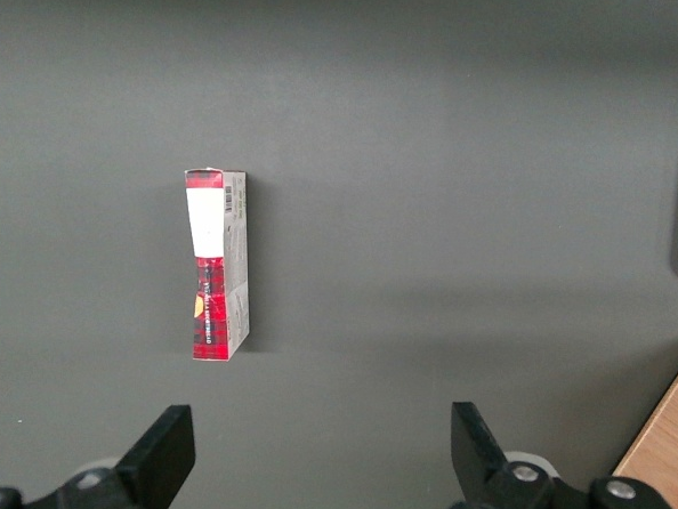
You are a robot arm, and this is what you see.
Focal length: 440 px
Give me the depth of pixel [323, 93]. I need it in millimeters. about 525 millimeters
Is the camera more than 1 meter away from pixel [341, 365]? nope
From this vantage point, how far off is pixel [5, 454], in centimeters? about 61.4 centimeters
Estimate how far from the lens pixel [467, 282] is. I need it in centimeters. about 55.6 centimeters
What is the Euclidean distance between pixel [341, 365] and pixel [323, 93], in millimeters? about 341 millimeters
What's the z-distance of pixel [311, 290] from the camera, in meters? about 0.565 meters
